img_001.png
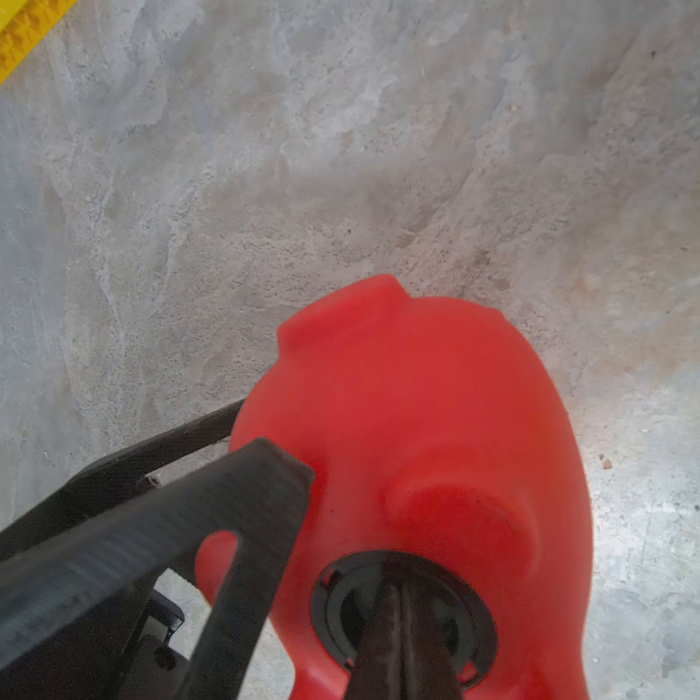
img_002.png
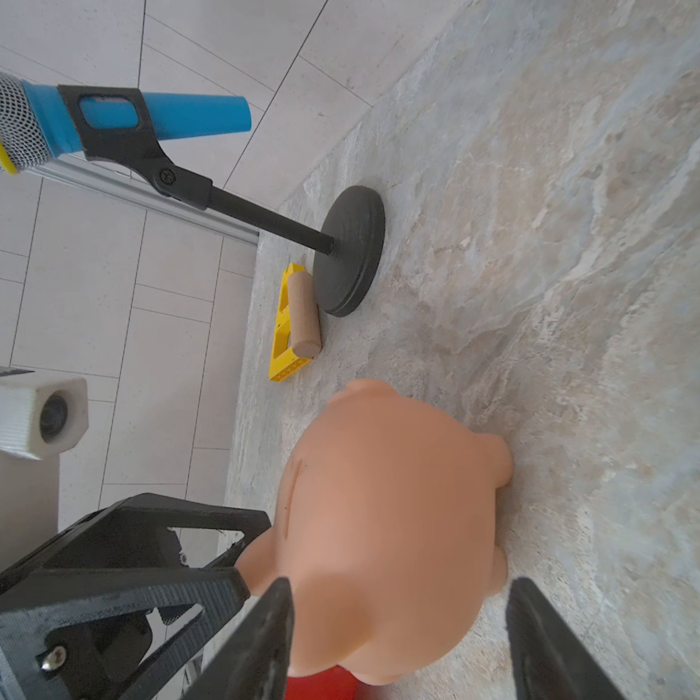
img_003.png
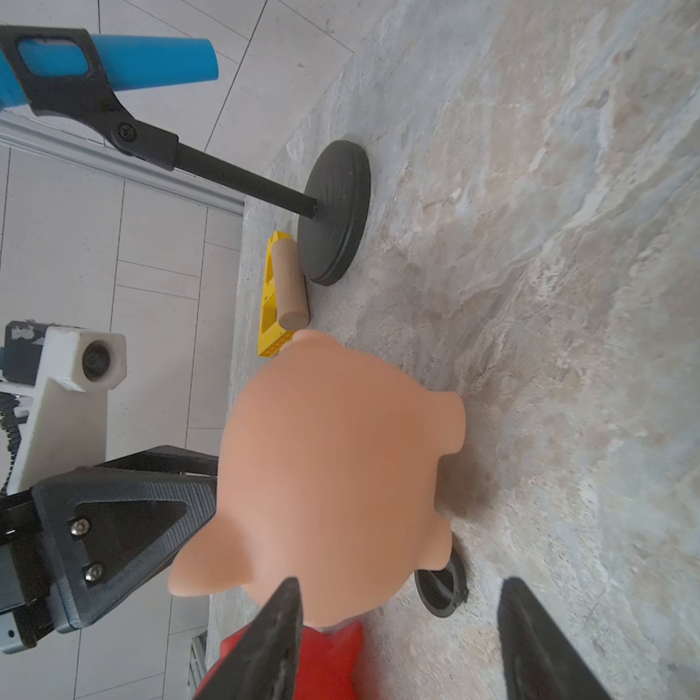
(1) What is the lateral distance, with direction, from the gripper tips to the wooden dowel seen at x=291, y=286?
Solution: left by 11.1 centimeters
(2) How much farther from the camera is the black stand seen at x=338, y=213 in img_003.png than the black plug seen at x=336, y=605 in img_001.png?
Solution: 23.7 centimeters
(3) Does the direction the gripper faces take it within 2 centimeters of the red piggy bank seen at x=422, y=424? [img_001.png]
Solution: no
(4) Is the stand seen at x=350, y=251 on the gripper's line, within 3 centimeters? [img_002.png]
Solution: no
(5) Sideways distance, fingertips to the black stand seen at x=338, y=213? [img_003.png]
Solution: left by 5.4 centimeters
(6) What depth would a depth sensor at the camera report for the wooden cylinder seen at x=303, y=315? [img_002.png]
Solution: 41.4 centimeters
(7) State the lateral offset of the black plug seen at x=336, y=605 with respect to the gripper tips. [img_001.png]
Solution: left by 1.5 centimeters
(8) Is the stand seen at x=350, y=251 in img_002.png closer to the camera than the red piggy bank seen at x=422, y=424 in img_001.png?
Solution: no
